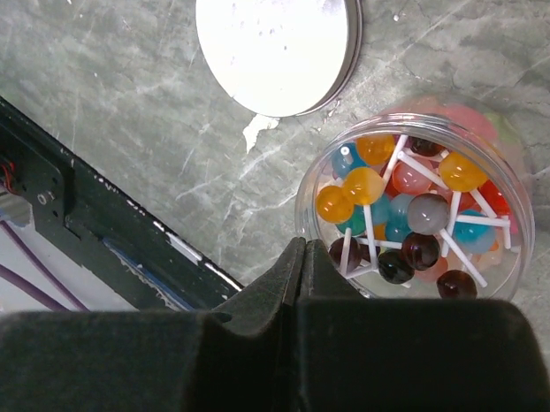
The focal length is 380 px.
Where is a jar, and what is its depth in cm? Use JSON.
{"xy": [455, 137], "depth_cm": 12.2}
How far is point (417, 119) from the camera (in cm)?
12.8
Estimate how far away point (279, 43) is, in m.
0.176
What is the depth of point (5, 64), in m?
0.297
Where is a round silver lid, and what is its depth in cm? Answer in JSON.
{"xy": [278, 32], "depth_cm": 17.4}
